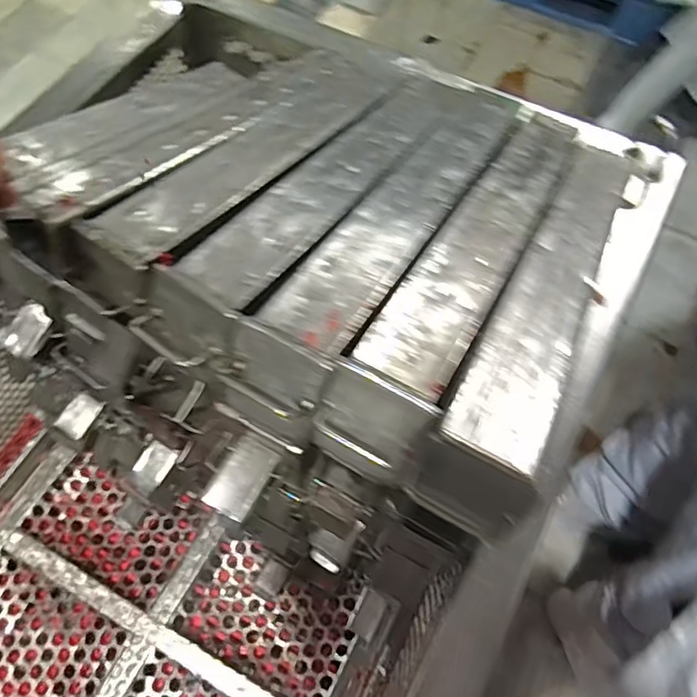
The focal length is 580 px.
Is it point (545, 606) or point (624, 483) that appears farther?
point (545, 606)

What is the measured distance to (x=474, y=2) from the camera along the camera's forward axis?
2.273 metres

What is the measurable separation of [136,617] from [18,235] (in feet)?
2.798

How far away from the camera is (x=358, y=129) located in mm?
835

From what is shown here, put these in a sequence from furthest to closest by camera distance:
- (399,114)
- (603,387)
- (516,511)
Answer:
(603,387) > (399,114) > (516,511)

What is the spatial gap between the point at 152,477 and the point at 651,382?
136.4cm

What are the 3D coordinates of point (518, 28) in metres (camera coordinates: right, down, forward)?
(0.674, -1.263, 2.277)

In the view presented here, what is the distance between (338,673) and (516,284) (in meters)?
0.890

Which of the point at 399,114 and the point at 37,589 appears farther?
the point at 37,589

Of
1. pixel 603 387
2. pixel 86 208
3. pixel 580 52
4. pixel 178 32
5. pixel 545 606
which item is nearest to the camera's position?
pixel 86 208

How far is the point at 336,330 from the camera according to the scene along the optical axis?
1.968 ft

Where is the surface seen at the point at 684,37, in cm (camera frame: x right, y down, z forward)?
(99.6, -92.2, 170.7)

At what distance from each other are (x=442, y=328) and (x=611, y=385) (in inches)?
49.33

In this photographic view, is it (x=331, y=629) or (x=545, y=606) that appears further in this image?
(x=545, y=606)

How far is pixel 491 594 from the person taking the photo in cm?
61.5

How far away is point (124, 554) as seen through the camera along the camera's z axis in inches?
49.14

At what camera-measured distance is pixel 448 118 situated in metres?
0.845

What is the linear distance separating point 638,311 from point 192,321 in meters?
1.520

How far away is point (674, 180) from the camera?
2.945 ft

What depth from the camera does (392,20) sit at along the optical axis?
92.31 inches

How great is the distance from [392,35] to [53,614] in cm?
227.8

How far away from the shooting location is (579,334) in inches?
24.57

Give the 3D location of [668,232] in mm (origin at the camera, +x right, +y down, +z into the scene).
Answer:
(1022, -371, 1837)
